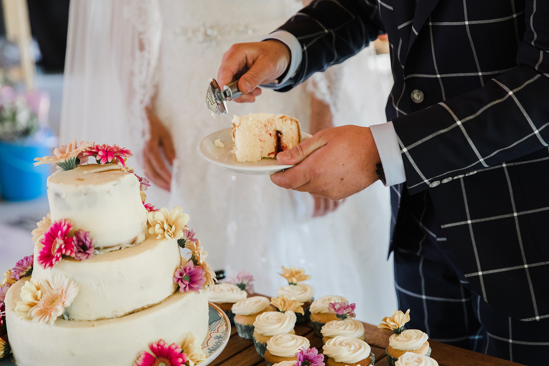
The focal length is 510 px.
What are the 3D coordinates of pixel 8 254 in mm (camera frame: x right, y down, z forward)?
(-1877, 503, 3625)

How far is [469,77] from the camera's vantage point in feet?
3.59

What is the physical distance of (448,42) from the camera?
1.09 metres

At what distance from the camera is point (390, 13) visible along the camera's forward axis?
1230mm

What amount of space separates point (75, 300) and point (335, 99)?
143 cm

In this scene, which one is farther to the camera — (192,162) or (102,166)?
(192,162)

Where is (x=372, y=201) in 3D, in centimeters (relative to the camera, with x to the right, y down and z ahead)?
(42, 8, 215)

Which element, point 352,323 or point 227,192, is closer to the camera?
point 352,323

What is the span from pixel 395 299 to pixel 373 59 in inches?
42.1

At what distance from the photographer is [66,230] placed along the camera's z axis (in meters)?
0.85

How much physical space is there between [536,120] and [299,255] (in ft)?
4.28

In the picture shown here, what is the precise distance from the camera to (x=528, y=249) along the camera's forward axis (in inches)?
43.7

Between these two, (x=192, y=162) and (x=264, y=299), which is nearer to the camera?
(x=264, y=299)

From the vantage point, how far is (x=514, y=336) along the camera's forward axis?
46.3 inches

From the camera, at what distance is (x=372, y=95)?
7.08 feet

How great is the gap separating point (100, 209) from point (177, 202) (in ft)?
3.75

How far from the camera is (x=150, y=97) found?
6.57 feet

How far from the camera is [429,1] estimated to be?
1.07 metres

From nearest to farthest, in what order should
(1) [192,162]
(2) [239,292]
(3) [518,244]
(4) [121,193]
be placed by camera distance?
(4) [121,193]
(3) [518,244]
(2) [239,292]
(1) [192,162]

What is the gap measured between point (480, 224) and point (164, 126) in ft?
4.23

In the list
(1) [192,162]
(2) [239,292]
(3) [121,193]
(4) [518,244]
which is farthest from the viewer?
(1) [192,162]

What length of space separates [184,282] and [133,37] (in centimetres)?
138

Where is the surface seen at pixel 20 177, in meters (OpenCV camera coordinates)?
(-2.19, -0.05, 4.43)
